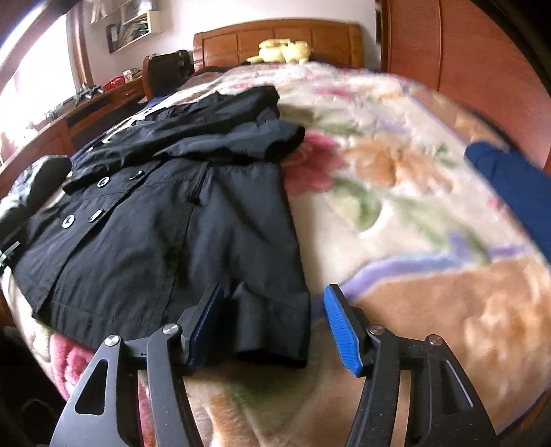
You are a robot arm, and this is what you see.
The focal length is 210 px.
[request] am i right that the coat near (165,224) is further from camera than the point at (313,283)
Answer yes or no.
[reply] yes
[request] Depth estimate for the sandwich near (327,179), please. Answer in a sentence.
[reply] There isn't a sandwich in this view.
